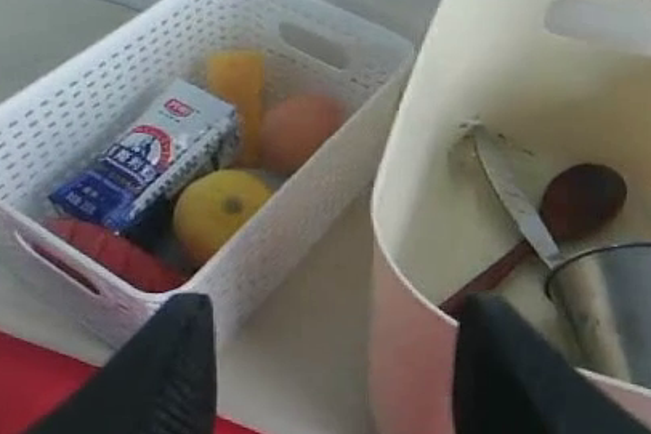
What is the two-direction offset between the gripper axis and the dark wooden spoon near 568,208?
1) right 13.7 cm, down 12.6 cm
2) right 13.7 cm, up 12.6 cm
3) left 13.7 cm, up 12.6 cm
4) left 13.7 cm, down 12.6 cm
1
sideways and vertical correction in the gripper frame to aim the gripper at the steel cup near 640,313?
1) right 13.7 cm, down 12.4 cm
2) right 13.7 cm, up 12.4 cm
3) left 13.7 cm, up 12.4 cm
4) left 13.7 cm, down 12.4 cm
1
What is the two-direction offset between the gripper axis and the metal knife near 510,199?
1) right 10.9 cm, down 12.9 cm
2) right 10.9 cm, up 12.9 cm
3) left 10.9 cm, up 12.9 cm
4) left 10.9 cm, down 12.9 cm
1
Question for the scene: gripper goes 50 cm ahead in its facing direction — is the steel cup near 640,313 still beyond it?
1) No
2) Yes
1
